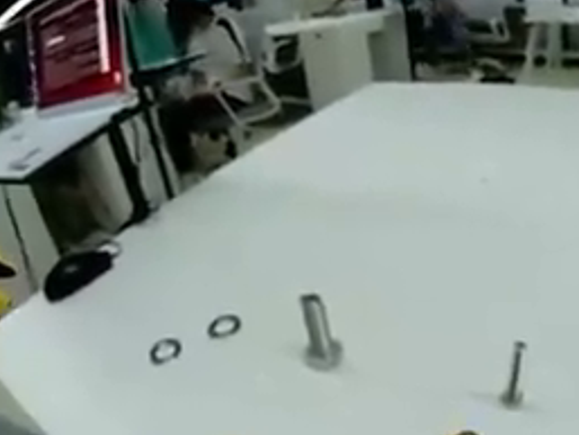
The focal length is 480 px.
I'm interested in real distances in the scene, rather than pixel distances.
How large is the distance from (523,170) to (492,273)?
0.901ft

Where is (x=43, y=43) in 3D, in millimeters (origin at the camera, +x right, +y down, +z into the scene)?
(-535, -376, 885)

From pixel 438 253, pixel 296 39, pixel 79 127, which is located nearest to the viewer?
pixel 438 253

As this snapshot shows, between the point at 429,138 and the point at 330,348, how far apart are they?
563 mm

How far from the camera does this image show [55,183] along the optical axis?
225.8cm

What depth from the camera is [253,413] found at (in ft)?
1.20

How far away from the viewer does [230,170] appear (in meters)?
0.90

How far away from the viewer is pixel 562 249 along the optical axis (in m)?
0.46

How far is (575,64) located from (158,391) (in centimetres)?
523.0

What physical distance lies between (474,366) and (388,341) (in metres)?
0.08

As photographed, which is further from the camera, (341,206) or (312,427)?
(341,206)

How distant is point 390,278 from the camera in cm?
48.9

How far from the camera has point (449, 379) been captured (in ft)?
1.14

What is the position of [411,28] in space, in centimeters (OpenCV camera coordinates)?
(108.8, -174.5, 402.9)

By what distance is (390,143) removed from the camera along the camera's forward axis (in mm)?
859

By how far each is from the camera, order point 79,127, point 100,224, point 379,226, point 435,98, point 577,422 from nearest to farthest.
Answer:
point 577,422 → point 379,226 → point 79,127 → point 435,98 → point 100,224

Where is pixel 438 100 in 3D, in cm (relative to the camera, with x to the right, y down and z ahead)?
(34.6, -27.8, 105.9)

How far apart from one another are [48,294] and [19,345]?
10.0cm

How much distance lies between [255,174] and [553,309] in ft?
1.90

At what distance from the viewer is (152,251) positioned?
0.67 m

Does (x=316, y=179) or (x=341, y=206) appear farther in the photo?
(x=316, y=179)

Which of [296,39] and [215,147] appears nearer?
[215,147]

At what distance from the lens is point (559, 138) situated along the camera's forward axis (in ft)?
2.42
